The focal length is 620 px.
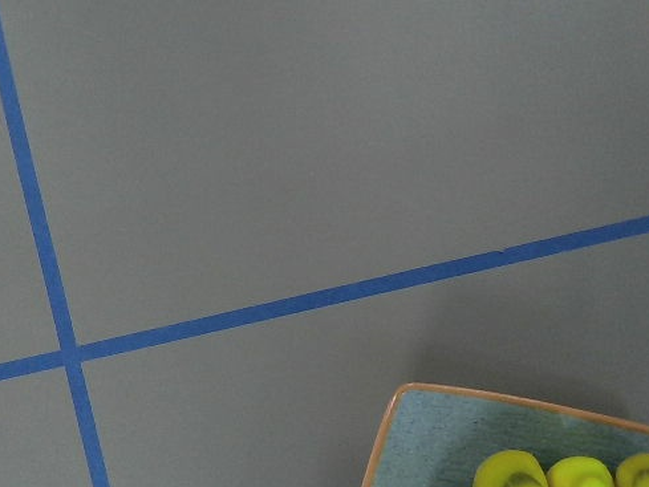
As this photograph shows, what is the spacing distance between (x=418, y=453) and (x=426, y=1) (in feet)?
0.863

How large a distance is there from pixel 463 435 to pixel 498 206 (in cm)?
14.0

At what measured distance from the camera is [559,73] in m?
0.382

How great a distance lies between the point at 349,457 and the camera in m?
0.374

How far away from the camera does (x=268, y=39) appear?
0.377 meters

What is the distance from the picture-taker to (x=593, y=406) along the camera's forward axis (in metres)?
0.379

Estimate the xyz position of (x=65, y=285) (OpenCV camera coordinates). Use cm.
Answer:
(-15.8, 2.6, 37.2)

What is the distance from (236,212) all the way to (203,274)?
0.042 meters

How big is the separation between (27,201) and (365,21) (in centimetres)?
23.3

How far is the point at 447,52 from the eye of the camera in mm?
380

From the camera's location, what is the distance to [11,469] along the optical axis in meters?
0.369

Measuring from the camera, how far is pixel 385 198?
14.87 inches

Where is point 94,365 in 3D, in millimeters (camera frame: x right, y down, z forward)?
(-141, 75, 371)

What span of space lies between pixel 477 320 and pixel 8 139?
0.306 meters

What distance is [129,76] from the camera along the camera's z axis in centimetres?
37.5

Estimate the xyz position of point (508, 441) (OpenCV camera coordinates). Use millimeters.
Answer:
(99, 106, 329)

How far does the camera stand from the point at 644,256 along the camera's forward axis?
0.381m
